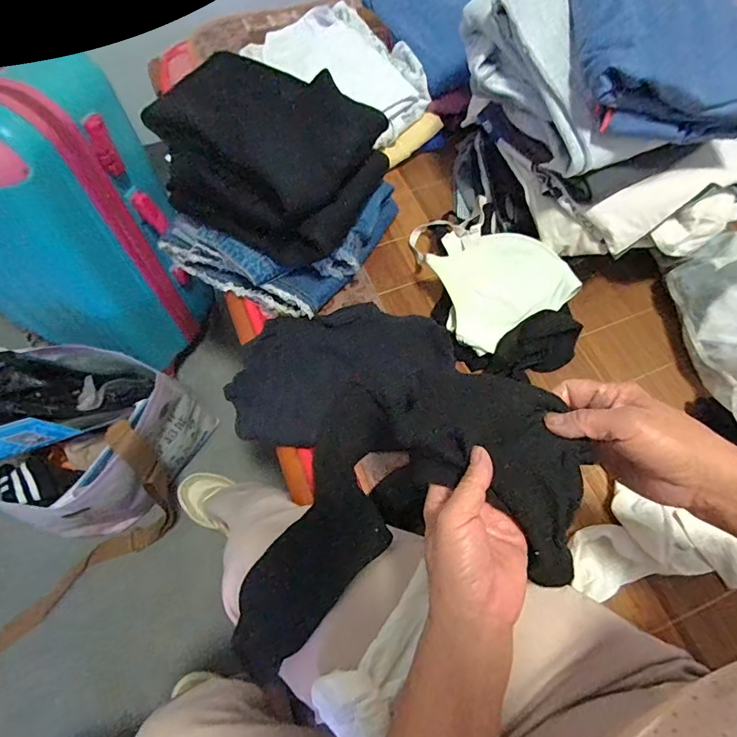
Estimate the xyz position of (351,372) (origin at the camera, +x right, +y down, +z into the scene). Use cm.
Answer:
(-2.1, 0.5, 54.8)

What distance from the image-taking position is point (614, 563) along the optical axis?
0.48 m

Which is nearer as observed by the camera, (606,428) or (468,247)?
(606,428)

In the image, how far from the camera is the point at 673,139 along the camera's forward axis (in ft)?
1.51

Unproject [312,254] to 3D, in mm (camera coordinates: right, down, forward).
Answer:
(-67, -136, 541)

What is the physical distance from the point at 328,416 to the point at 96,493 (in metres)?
0.40

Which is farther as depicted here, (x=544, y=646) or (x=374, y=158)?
(x=374, y=158)

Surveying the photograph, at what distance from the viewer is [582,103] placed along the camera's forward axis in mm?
466

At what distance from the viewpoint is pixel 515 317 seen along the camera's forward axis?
0.54 meters

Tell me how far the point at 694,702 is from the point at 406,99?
73.0 centimetres

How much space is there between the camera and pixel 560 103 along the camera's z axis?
464 mm

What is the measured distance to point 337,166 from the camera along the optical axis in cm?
54.0

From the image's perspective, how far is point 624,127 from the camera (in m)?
0.46

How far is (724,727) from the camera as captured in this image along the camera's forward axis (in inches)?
8.11

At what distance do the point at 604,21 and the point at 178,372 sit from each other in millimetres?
953

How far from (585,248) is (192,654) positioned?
948mm

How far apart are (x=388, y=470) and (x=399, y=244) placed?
1.069ft

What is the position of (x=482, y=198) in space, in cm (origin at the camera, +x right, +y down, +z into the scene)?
(15.9, -23.6, 62.6)

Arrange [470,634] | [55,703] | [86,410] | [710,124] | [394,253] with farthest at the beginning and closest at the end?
1. [55,703]
2. [86,410]
3. [394,253]
4. [710,124]
5. [470,634]

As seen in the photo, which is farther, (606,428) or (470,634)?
(606,428)

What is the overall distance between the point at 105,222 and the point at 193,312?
1.052 feet

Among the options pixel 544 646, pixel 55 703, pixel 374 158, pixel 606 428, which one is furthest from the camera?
pixel 55 703

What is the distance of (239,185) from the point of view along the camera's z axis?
50.2cm
